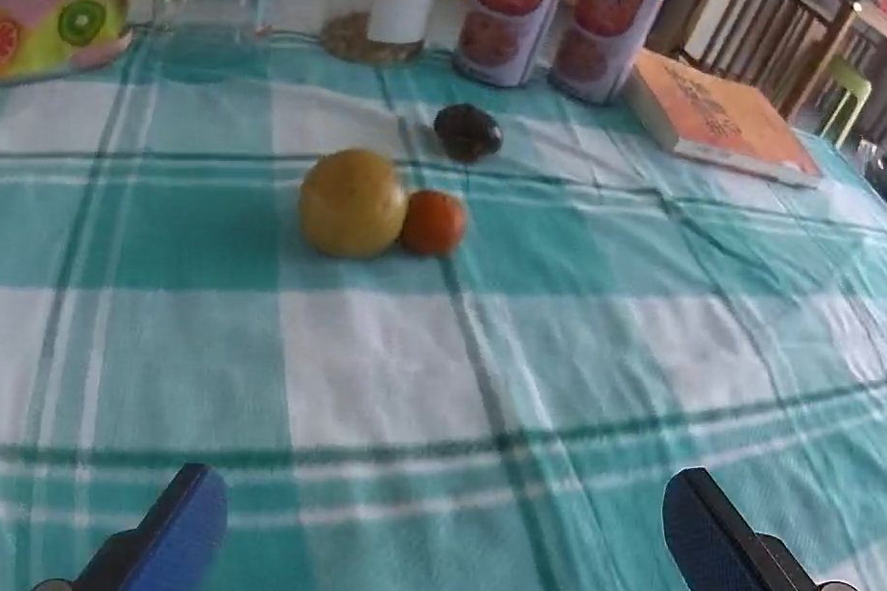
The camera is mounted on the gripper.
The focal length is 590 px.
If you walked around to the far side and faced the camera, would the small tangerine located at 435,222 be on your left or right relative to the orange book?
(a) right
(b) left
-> (a)
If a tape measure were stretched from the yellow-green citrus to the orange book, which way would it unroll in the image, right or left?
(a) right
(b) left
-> (a)
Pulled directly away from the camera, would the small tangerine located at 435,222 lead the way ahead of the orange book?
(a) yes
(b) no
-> (b)
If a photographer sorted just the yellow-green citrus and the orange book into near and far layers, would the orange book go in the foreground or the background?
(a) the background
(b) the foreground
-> (a)
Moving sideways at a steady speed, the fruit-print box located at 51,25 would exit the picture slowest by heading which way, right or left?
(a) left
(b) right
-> (b)
